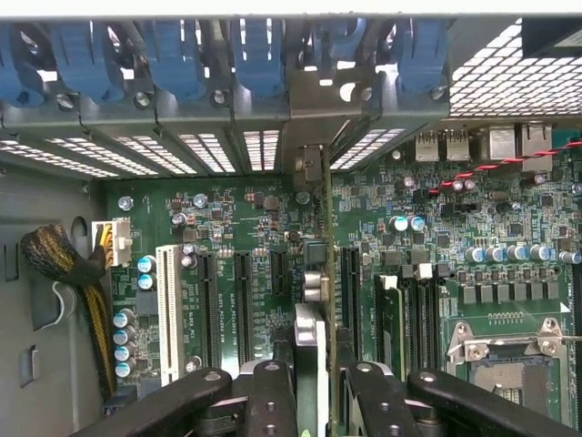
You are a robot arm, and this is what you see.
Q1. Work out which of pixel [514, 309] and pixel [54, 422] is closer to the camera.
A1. pixel [54, 422]

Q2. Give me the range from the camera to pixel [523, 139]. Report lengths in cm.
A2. 18.6

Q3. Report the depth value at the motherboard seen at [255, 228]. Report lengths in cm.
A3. 20.6

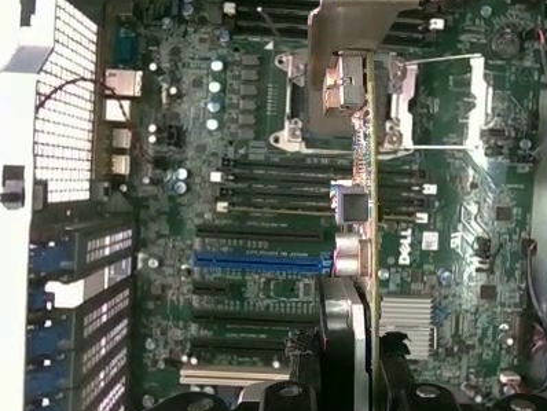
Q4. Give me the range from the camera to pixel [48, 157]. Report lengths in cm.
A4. 28.5

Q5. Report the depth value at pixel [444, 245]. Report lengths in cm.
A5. 38.7

